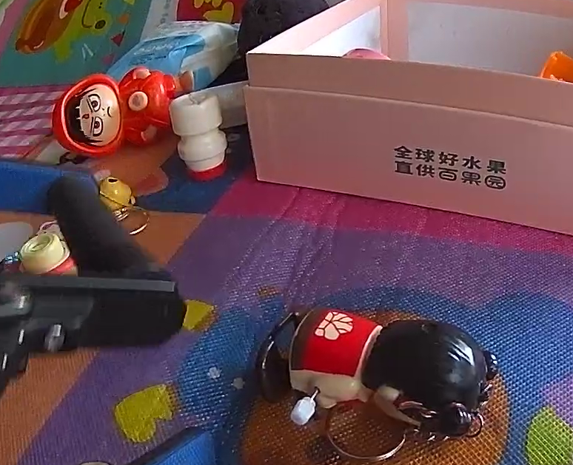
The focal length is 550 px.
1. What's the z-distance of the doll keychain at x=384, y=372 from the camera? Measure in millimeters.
Measured from the camera, the doll keychain at x=384, y=372 is 141 millimeters away.
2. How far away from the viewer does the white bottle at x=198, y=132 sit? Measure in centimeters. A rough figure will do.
Seen from the camera, the white bottle at x=198, y=132 lies at a depth of 28 centimeters.
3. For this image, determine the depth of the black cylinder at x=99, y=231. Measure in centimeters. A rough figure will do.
The distance from the camera to the black cylinder at x=99, y=231 is 15 centimeters.
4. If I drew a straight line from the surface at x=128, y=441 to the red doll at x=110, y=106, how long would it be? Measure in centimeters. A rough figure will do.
distance from the surface at x=128, y=441 to the red doll at x=110, y=106 is roughly 22 centimeters
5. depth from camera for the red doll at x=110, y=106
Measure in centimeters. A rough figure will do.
The red doll at x=110, y=106 is at a depth of 32 centimeters.
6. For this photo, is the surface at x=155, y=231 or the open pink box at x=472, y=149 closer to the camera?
Of the surface at x=155, y=231 and the open pink box at x=472, y=149, the lower depth value goes to the open pink box at x=472, y=149.
